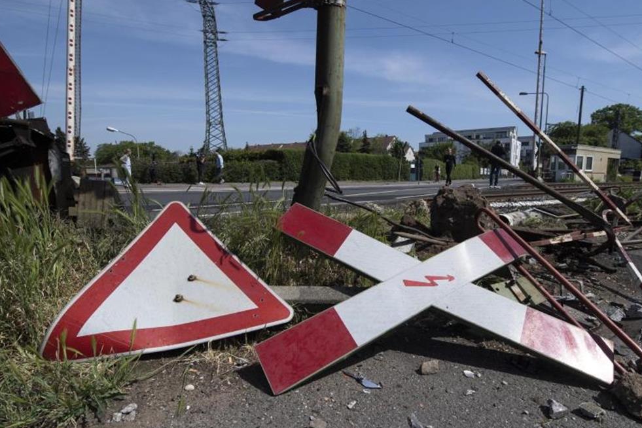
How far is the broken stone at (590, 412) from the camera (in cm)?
195.3
